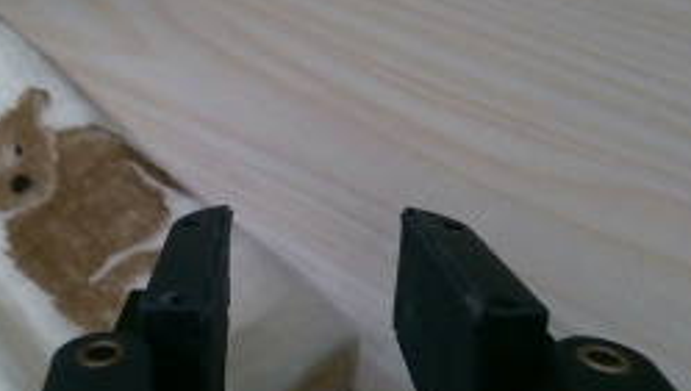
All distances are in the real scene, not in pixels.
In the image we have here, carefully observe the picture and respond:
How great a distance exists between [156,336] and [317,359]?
0.05m

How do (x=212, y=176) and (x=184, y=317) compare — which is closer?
(x=184, y=317)

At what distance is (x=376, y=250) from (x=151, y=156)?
65mm

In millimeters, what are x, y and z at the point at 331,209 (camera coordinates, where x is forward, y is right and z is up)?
(151, -4, -3)

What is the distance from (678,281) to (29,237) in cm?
14.4

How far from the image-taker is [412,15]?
0.19 m

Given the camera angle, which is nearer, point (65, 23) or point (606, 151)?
point (606, 151)

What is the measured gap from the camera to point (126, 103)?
168mm

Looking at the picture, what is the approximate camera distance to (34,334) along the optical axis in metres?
0.12

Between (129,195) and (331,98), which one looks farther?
(331,98)

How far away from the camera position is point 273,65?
177 mm

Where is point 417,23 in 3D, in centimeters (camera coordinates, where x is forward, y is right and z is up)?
(18.7, 2.1, 5.2)

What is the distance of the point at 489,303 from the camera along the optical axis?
7.3 cm

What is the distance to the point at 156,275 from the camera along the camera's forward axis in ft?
0.24

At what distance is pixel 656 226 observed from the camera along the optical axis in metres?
0.15

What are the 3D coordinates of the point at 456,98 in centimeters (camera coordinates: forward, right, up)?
(17.1, 2.9, 2.6)

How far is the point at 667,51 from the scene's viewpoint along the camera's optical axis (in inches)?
7.17

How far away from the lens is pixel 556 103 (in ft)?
0.56

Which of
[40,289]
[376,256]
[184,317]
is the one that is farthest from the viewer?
[376,256]

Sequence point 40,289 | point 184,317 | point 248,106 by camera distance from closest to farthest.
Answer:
point 184,317 → point 40,289 → point 248,106

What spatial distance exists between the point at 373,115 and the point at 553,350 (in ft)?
0.34

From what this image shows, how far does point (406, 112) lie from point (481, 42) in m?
0.03
